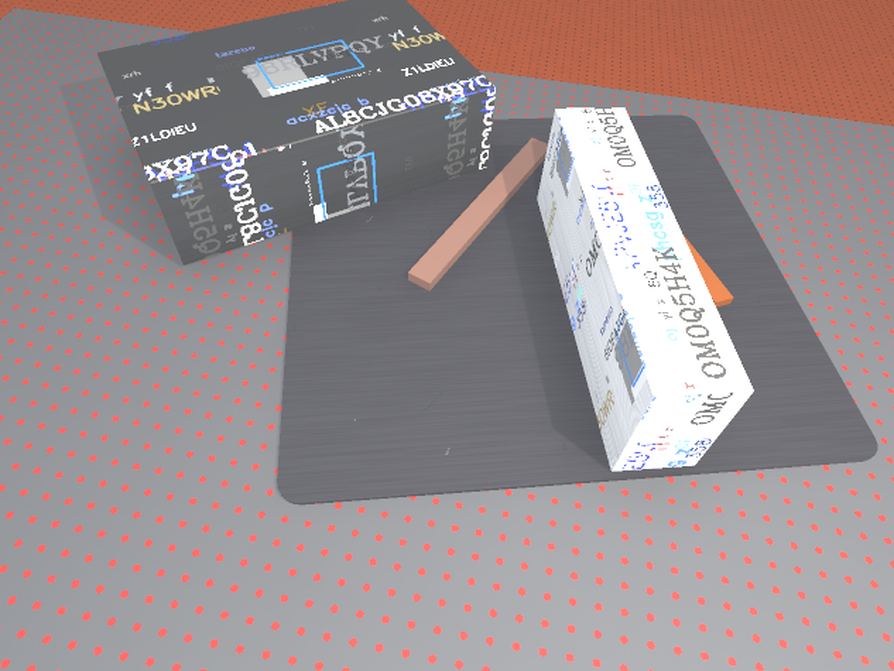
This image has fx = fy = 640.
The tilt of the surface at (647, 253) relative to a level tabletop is 0°.
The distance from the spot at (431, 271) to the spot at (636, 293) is 13.7 centimeters.
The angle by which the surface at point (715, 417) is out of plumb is 0°.
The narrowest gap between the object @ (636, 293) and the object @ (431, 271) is 1.6 centimeters.
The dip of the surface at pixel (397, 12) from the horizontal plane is 0°.
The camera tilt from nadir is 37°.
